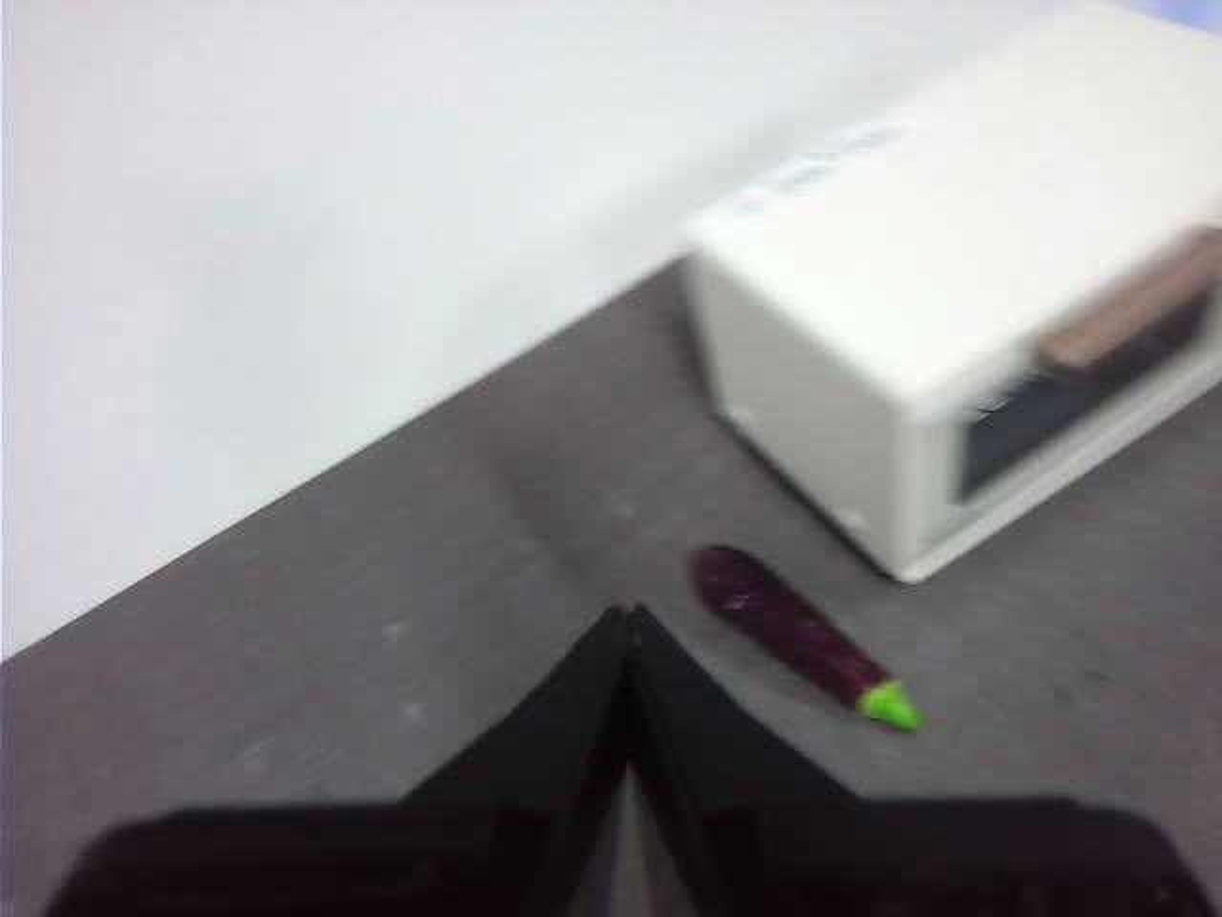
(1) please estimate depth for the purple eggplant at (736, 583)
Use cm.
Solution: Approximately 56.9 centimetres.
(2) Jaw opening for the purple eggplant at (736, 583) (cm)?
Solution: Roughly 3.6 centimetres.
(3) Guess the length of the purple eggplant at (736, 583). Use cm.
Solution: That's around 17.4 centimetres.
